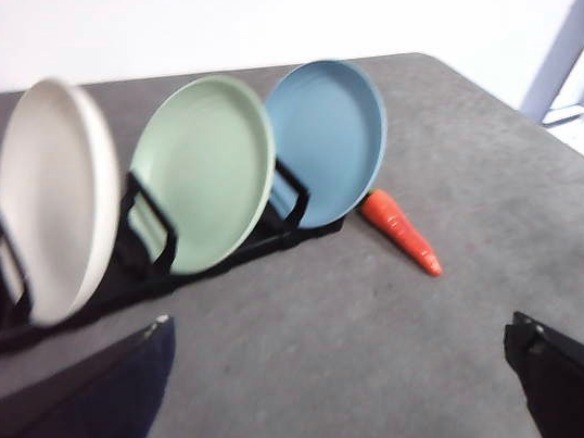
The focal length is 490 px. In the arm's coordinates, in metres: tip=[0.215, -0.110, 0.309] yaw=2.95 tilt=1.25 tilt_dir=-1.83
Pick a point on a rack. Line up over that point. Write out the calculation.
Rack: pixel (136, 278)
Where the gripper would land: below the picture
Gap right in the picture ≈ -0.148 m
Gap up in the picture ≈ 0.269 m
Picture right, in the arm's axes = (cos(yaw), sin(yaw)) = (cos(2.95), sin(2.95)) = (-0.982, 0.190)
Picture up, in the arm's axes = (-sin(yaw), cos(yaw)) = (-0.190, -0.982)
Move = gap right × picture right + gap up × picture up = -0.148 × (-0.982, 0.190) + 0.269 × (-0.190, -0.982) = (0.094, -0.292) m
Target = tip + move = (0.215, -0.110) + (0.094, -0.292) = (0.309, -0.402) m
Length of the move = √(0.094² + (-0.292)²) = 0.307 m
Lined up before moving (within 0.02 m)? 0.307 ≥ 0.02, so no
